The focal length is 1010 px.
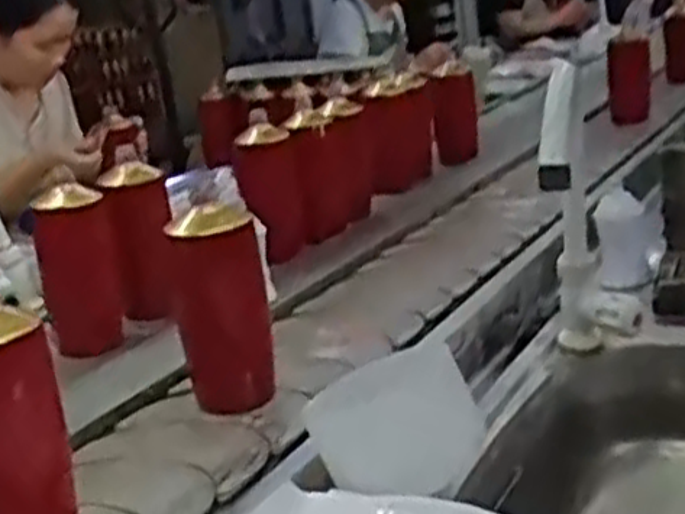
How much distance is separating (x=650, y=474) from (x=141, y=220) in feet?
2.009

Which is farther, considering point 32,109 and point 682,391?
point 32,109

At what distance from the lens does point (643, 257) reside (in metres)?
1.420

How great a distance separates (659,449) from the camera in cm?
96.4

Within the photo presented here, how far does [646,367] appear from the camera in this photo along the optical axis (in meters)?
1.047

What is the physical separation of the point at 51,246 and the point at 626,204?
711 mm

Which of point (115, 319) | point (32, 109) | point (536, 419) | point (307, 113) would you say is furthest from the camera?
point (32, 109)

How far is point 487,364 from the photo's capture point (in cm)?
123.3

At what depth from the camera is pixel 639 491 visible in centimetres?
99.4

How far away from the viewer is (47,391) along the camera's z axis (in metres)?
0.678

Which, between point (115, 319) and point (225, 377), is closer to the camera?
point (225, 377)

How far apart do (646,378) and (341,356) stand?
1.026 feet

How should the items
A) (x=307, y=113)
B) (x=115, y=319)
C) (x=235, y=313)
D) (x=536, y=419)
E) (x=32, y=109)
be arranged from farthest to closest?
(x=32, y=109)
(x=307, y=113)
(x=115, y=319)
(x=536, y=419)
(x=235, y=313)

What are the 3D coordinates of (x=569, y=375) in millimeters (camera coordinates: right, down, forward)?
(228, 120, 1028)

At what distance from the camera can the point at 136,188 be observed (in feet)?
3.835

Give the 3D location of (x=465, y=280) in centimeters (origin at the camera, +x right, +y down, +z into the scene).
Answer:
(15.5, 2.9, 128.0)

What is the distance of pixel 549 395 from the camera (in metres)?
1.016

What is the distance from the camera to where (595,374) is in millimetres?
1049

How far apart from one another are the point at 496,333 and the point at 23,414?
0.658 metres

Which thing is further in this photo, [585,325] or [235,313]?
[585,325]

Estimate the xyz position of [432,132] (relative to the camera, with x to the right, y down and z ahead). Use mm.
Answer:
(188, -262, 2129)

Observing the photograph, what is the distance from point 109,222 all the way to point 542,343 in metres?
0.506

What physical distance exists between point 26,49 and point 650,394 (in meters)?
1.315
